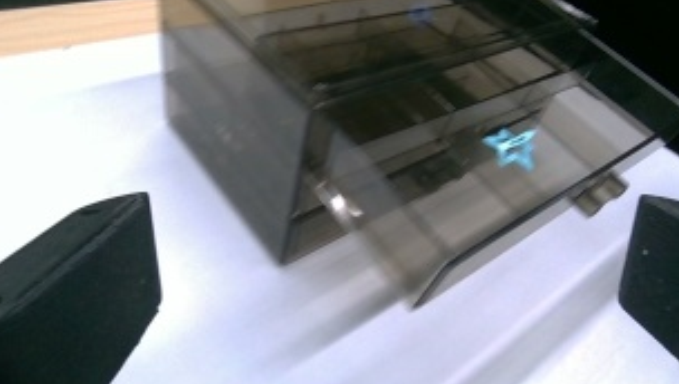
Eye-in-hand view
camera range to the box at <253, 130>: 22.6 cm
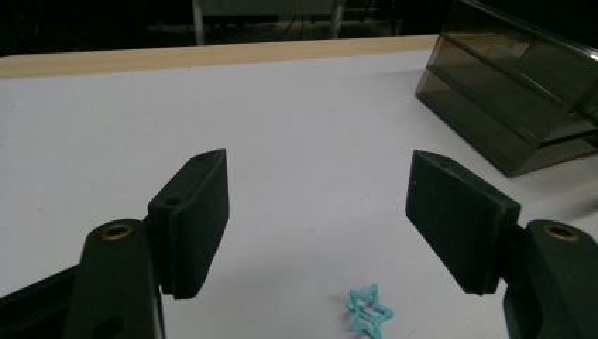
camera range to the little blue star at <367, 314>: 16.4 cm
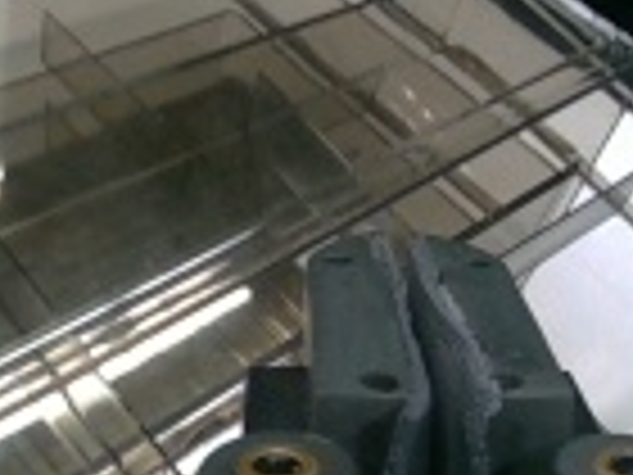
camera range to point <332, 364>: 8.8 cm
